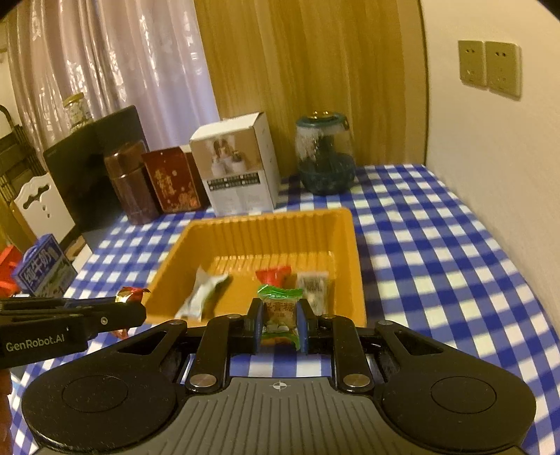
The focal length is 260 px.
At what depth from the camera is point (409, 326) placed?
279 millimetres

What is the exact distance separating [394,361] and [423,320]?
0.875 feet

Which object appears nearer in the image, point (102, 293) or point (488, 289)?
point (488, 289)

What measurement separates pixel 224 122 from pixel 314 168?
0.204 m

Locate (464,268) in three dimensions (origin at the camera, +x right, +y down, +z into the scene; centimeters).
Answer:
(28.0, 3.9, 32.2)

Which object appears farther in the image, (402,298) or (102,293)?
(102,293)

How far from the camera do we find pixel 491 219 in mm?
362

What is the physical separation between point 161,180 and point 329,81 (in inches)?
17.24

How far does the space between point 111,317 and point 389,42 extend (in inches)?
26.22

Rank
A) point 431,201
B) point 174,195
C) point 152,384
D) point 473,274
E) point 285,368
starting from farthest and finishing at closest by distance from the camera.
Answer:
point 174,195 > point 431,201 > point 473,274 > point 285,368 > point 152,384

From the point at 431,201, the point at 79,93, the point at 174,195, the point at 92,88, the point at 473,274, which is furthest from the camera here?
the point at 92,88

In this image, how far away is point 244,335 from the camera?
3.46 inches

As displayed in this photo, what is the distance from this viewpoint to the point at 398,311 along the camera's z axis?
0.299 metres

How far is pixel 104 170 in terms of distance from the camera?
0.692 m

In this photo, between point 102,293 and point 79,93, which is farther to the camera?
point 79,93

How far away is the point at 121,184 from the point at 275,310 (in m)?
0.565

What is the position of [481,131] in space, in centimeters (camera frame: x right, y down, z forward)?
(36.7, -20.1, 33.8)

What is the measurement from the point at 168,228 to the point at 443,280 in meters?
0.545

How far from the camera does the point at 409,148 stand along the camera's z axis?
1.903 feet

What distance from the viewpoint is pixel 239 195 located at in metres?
0.520

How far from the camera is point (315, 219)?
388 mm

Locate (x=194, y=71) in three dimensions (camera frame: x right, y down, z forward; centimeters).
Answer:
(-45.9, -92.3, 114.1)

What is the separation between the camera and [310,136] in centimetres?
46.5
